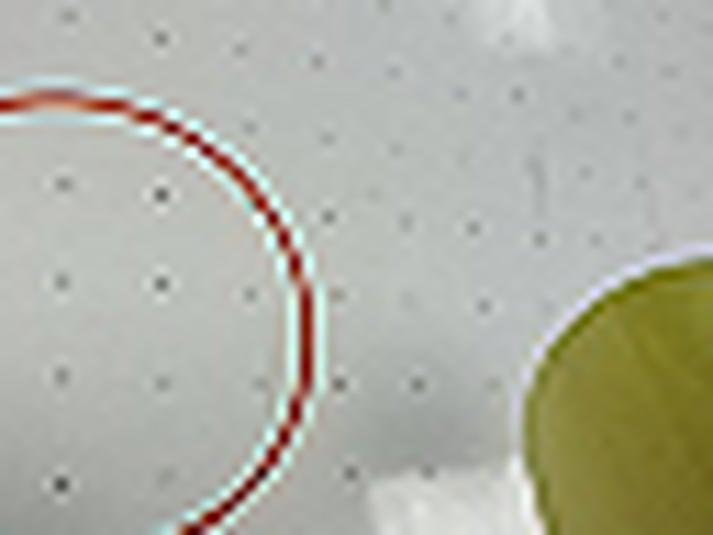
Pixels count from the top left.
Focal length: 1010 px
<question>is the spot at pixel <473, 72> closer than 50 centimetres to the camera</question>
<answer>yes</answer>
<question>is the spot at pixel <473, 473> closer than 10 centimetres to the camera</question>
<answer>no</answer>
<question>is the spot at pixel <128, 16> closer than 40 centimetres to the camera</question>
<answer>yes</answer>
<question>is the spot at pixel <172, 395> closer than 50 centimetres to the camera</question>
<answer>yes</answer>
<question>is the spot at pixel <640, 284> closer than 23 centimetres to the camera</question>
<answer>yes</answer>
<question>is the spot at pixel <128, 351> closer than 59 centimetres to the camera</question>
<answer>yes</answer>
